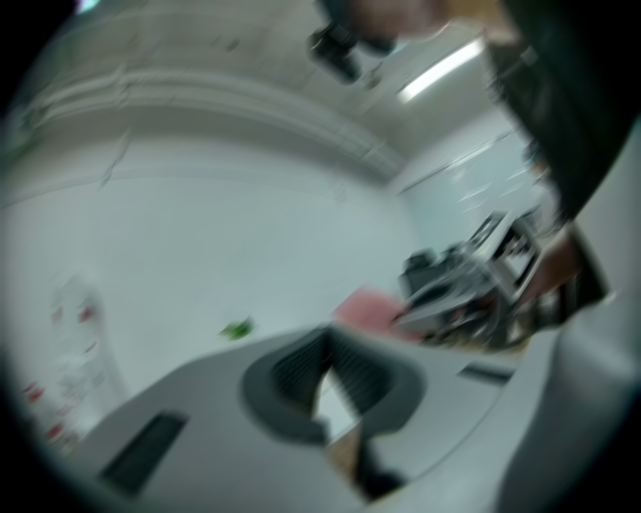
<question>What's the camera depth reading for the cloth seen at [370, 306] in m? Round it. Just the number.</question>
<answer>0.2</answer>
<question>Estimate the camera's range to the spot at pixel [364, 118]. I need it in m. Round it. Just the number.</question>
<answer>1.9</answer>
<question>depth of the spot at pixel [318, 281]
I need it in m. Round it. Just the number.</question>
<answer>1.4</answer>
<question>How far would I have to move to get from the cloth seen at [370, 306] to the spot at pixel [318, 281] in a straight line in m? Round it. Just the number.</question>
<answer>1.3</answer>
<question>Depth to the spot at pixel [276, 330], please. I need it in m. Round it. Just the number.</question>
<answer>1.1</answer>
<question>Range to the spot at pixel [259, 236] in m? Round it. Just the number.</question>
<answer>1.2</answer>
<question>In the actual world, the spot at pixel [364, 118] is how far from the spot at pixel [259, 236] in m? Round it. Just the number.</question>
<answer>2.5</answer>
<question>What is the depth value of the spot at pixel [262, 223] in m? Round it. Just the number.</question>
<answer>1.3</answer>
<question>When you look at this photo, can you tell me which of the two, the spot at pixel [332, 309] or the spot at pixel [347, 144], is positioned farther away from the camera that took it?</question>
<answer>spot at pixel [347, 144]</answer>
